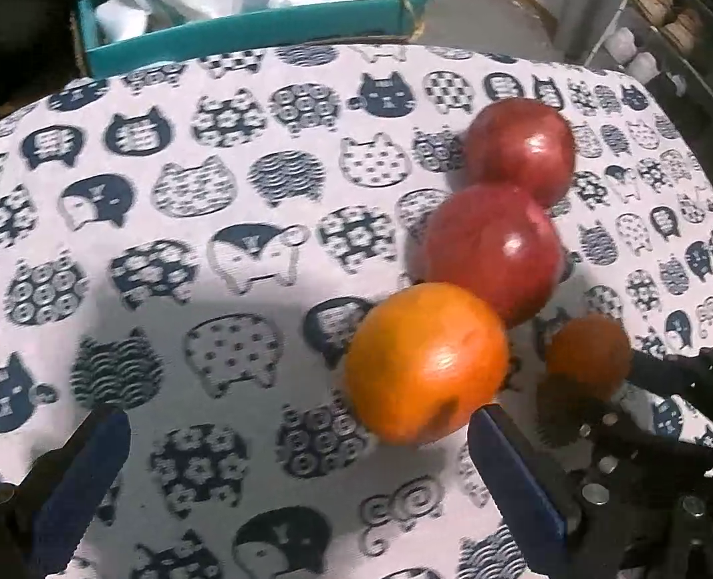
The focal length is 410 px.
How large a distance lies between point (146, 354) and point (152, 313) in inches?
0.73

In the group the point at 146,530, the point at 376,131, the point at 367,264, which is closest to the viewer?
the point at 146,530

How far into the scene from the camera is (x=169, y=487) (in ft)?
0.436

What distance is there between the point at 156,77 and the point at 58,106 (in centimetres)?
6.3

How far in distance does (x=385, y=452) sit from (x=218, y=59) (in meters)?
0.234

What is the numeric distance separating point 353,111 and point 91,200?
15.7cm

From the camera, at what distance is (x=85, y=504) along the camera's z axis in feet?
0.230

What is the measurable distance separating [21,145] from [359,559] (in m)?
0.268

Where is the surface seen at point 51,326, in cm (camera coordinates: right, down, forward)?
(-12.7, 1.6, 13.7)

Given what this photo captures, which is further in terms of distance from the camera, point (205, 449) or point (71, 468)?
point (205, 449)

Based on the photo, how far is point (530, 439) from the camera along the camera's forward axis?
19.0 cm

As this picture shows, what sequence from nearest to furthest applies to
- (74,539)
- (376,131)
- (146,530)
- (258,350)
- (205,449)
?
(74,539), (146,530), (205,449), (258,350), (376,131)

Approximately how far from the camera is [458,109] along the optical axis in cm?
25.9

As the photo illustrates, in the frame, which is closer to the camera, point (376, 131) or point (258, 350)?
point (258, 350)

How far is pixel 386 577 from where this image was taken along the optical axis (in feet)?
0.476

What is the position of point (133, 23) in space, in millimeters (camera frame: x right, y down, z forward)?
(-213, -272, 303)

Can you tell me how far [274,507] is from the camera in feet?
0.483

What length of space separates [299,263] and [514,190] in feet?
0.355

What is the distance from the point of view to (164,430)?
14.2 cm

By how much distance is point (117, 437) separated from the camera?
9.2 centimetres

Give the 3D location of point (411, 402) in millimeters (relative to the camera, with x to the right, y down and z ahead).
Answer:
(19, 37, 131)

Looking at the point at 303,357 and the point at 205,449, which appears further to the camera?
the point at 303,357

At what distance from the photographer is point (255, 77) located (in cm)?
21.4
